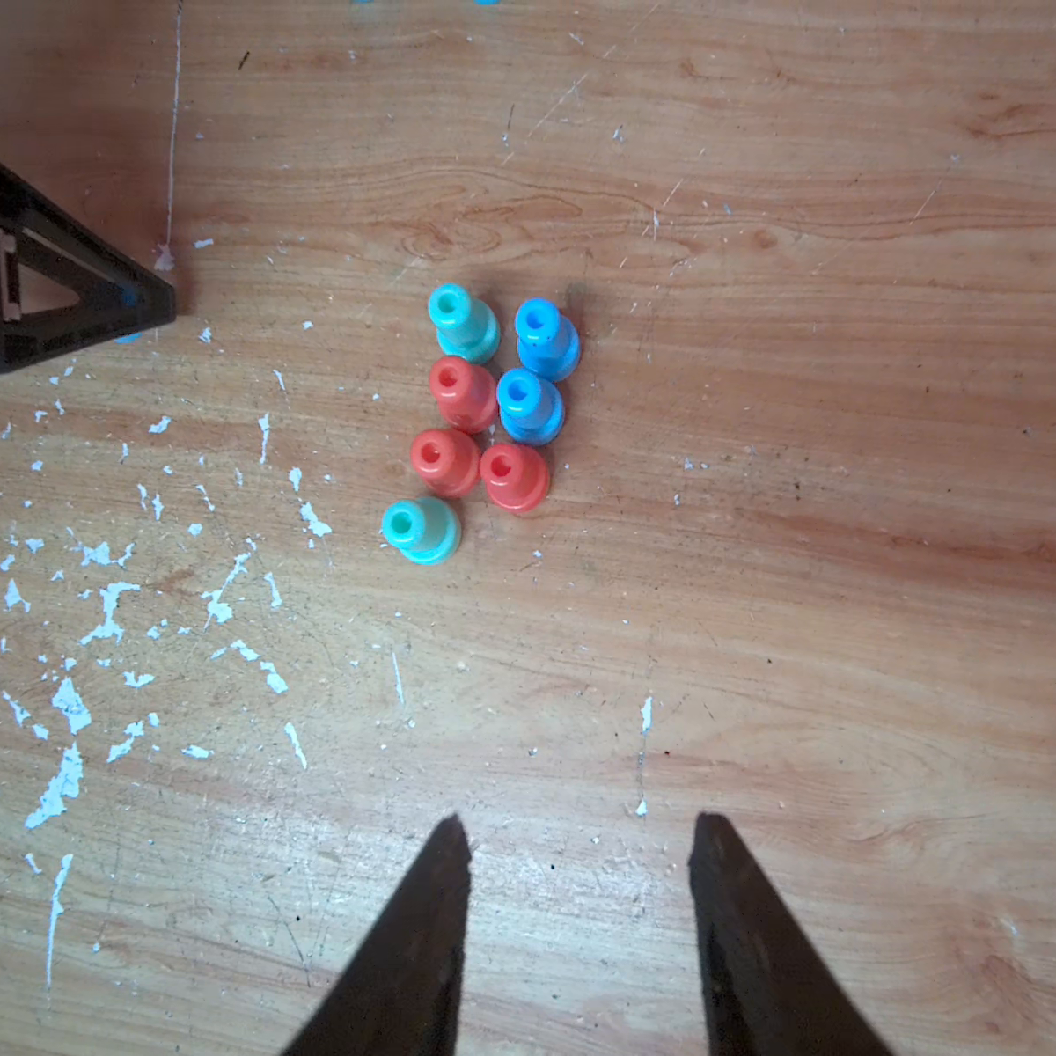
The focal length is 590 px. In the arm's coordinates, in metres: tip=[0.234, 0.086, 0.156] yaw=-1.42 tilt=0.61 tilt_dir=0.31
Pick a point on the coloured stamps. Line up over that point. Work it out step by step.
Coloured stamps: pixel (480, 415)
Where the gripper would land: (627, 705)
Gap right in the picture ≈ -0.058 m
Gap up in the picture ≈ 0.108 m
Picture right, in the arm's axes = (cos(yaw), sin(yaw)) = (cos(-1.42), sin(-1.42)) = (0.150, -0.989)
Picture up, in the arm's axes = (-sin(yaw), cos(yaw)) = (0.989, 0.150)
Move = gap right * picture right + gap up * picture up = -0.058 * (0.150, -0.989) + 0.108 * (0.989, 0.150) = (0.098, 0.074) m
Target = tip + move = (0.234, 0.086) + (0.098, 0.074) = (0.332, 0.160) m
Length of the move = sqrt(0.098^2 + 0.074^2) = 0.123 m
Lined up before the move (within 0.02 m)? 0.123 >= 0.02, so no
